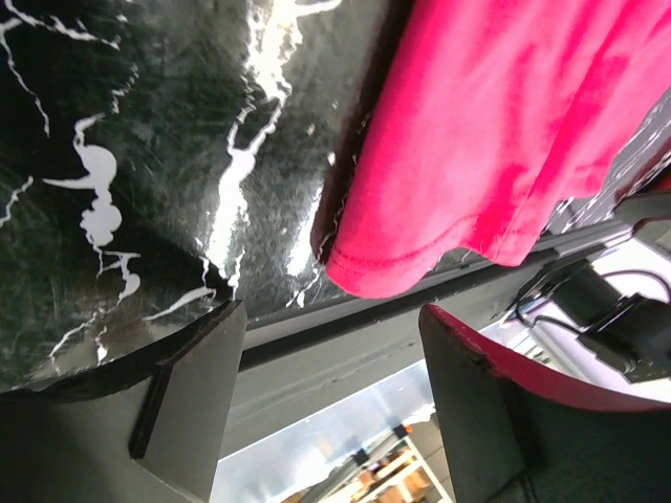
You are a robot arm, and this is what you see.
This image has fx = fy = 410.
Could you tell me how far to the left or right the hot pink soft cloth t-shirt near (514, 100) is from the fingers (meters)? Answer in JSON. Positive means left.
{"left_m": -0.063}
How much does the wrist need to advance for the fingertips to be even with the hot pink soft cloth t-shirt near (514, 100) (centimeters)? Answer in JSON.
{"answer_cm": 5.1}
